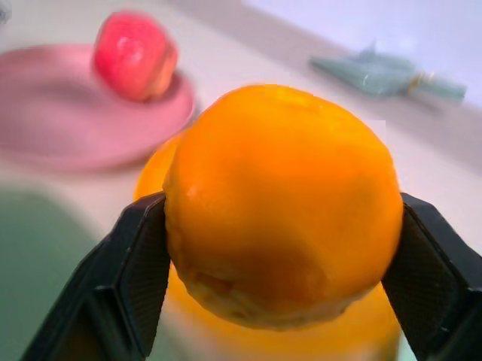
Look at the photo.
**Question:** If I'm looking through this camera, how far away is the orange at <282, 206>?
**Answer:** 6.4 cm.

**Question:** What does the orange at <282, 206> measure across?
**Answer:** 6.0 cm.

